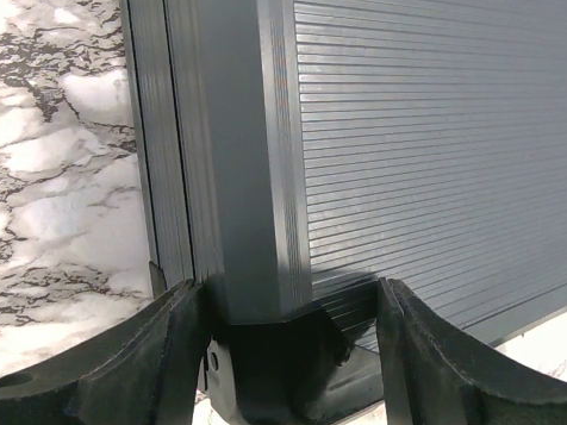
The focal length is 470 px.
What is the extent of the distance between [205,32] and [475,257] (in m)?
0.121

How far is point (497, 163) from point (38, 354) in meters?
0.192

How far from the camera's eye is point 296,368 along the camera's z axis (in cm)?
13.3

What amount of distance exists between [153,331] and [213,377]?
0.058 metres

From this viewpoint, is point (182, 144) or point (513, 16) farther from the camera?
point (513, 16)

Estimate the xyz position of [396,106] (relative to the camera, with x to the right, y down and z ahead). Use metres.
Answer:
(0.034, -0.032, 0.139)

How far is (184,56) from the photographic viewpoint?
12.8 cm

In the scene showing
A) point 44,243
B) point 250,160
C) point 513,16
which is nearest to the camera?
point 250,160

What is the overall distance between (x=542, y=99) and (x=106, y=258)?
0.612 ft

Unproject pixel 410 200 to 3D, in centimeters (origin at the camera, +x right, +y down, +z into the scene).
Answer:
(4.1, -0.4, 14.8)

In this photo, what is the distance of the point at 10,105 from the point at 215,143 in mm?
99

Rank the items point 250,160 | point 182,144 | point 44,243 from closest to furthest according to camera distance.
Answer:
point 250,160, point 182,144, point 44,243

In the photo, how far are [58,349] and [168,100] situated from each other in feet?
0.379

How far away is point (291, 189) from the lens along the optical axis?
124 mm

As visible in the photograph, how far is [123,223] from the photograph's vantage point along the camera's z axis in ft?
0.651

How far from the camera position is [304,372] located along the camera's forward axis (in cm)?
13.4

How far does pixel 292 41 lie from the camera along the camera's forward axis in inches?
4.66

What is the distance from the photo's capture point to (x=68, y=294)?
191 mm

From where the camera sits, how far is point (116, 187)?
19.5 cm

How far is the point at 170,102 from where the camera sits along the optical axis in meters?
0.144

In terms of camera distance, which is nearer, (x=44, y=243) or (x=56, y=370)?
(x=56, y=370)

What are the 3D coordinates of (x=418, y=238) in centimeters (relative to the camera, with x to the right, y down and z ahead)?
(4.5, 0.9, 15.2)

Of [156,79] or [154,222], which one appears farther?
[154,222]
